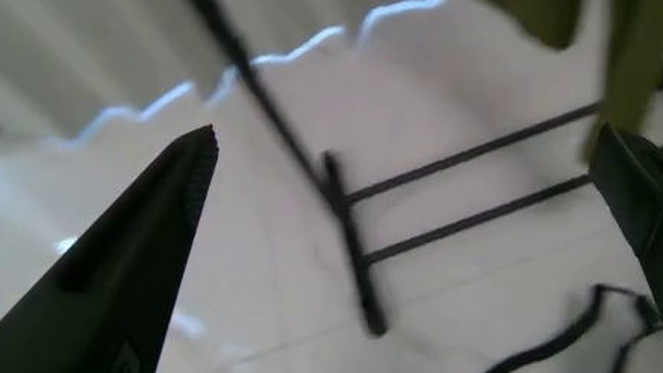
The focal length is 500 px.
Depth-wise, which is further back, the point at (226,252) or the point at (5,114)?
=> point at (5,114)
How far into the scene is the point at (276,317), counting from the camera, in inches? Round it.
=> 37
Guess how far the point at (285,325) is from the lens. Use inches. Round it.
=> 37
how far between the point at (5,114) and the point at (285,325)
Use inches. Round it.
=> 37
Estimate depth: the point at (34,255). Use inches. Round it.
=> 47
